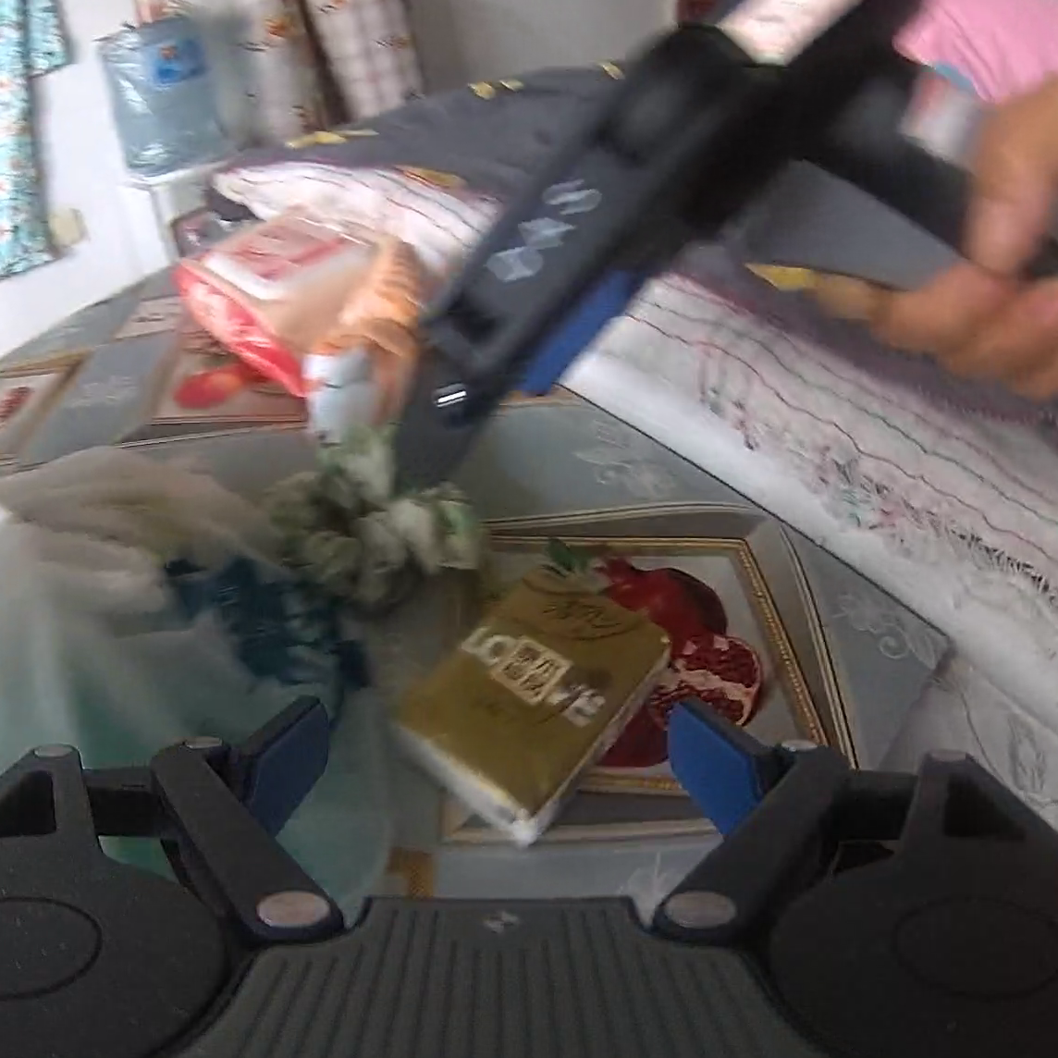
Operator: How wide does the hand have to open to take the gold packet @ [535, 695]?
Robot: 54 mm
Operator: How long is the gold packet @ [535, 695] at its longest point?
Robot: 76 mm
